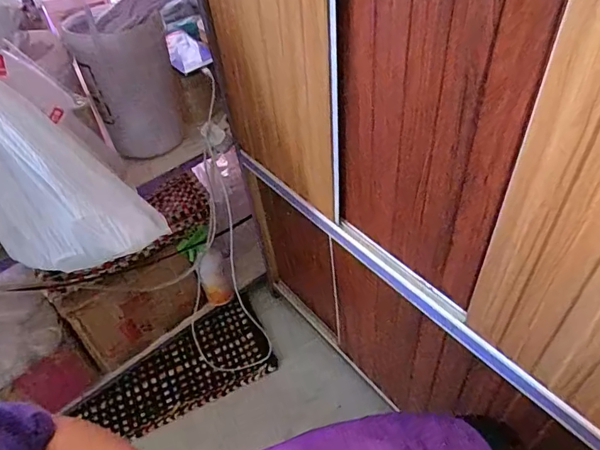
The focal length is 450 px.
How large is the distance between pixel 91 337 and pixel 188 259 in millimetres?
255

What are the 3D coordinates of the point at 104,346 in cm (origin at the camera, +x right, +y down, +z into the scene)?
(-41.7, 26.0, 96.8)

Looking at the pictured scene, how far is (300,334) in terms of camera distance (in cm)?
105.3

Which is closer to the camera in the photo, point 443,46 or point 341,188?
point 443,46

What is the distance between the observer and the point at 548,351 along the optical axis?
0.457 meters

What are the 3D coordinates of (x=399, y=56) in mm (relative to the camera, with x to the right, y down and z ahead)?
(97, -164, 442)

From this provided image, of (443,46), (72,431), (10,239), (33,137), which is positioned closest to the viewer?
(72,431)

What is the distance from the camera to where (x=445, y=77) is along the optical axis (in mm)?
407

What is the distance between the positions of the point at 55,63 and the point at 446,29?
2.033 feet

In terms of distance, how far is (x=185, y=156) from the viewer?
863 millimetres

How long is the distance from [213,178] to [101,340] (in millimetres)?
418

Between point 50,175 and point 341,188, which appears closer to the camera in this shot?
point 50,175

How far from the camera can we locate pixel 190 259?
0.948m

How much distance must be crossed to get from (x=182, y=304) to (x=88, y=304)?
8.23 inches

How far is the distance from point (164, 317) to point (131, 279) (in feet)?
0.517

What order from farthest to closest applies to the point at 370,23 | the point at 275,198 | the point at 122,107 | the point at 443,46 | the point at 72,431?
1. the point at 275,198
2. the point at 122,107
3. the point at 370,23
4. the point at 443,46
5. the point at 72,431

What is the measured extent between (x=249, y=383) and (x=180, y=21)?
792 mm

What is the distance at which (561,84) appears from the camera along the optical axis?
0.318m

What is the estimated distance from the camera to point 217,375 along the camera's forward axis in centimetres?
103.2

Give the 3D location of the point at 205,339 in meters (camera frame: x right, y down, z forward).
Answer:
(-0.226, 0.274, 1.081)

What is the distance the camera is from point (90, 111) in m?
0.743

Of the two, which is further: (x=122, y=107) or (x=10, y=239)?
(x=122, y=107)

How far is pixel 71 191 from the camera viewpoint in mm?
526
